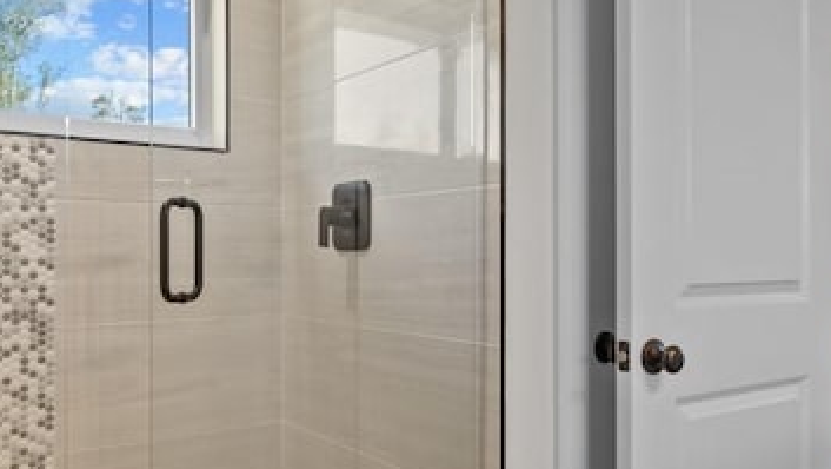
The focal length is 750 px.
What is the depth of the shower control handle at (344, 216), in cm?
176.3
